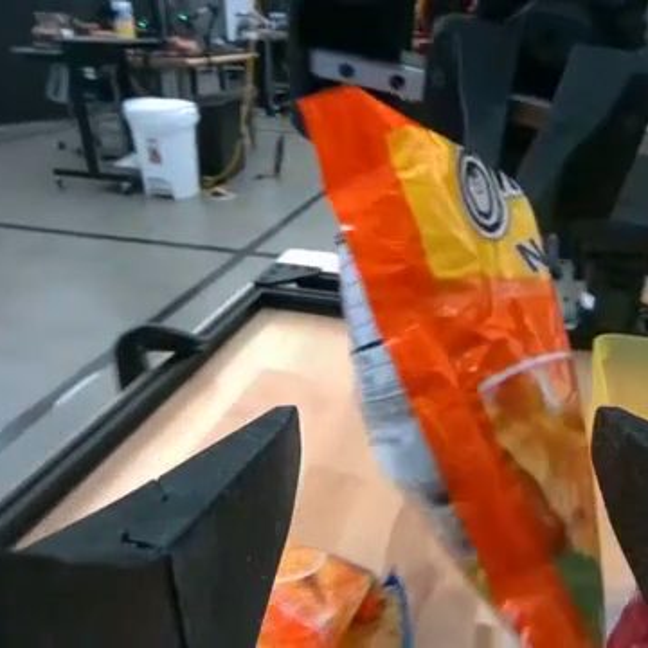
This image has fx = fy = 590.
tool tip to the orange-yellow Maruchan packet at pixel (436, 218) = 0.04 m
